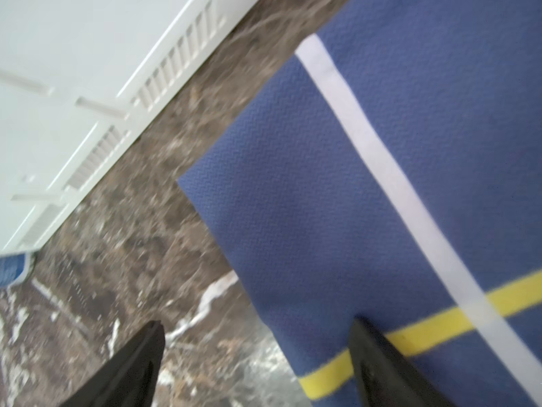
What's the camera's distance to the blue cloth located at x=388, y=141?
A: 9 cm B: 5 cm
A

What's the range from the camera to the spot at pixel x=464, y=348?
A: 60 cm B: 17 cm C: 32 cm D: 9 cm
D

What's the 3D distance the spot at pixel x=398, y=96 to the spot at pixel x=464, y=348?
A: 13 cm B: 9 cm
B

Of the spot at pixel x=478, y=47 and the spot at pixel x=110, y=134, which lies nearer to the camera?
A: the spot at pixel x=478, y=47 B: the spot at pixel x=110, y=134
A

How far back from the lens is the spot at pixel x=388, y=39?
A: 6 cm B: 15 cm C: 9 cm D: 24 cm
C

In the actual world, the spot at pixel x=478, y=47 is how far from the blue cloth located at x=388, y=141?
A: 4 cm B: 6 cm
A

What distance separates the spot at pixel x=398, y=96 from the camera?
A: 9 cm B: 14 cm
A

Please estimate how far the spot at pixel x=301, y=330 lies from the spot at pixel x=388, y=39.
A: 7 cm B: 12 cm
B

